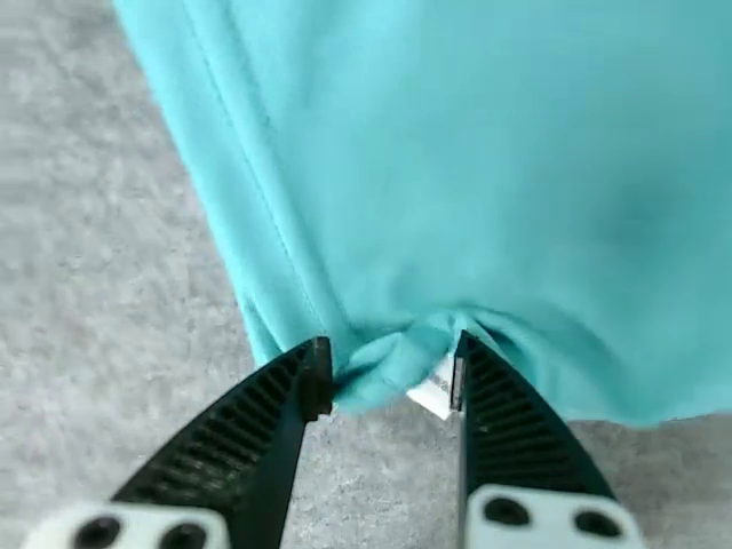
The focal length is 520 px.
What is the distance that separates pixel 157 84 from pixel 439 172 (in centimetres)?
6.6

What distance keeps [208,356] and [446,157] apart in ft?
0.293

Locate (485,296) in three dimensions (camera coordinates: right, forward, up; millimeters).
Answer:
(34, 133, -7)

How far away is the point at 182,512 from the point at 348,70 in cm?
8.9

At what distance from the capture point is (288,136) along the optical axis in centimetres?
11.8

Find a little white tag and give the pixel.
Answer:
[432,395]

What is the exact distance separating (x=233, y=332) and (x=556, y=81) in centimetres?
10.5

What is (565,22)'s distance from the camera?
0.109 m

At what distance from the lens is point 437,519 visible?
0.189 metres

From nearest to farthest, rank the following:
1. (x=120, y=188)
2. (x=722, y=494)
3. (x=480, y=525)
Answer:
(x=480, y=525)
(x=120, y=188)
(x=722, y=494)

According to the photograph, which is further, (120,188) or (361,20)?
(120,188)

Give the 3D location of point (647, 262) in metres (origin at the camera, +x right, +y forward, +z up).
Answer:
(0.073, 0.128, 0.002)

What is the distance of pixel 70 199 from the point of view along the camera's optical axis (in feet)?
0.427

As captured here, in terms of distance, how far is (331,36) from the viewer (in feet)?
0.358

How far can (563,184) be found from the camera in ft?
0.399

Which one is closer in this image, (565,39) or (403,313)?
(565,39)

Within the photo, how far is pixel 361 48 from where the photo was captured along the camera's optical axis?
0.361ft

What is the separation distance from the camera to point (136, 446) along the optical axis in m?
0.171
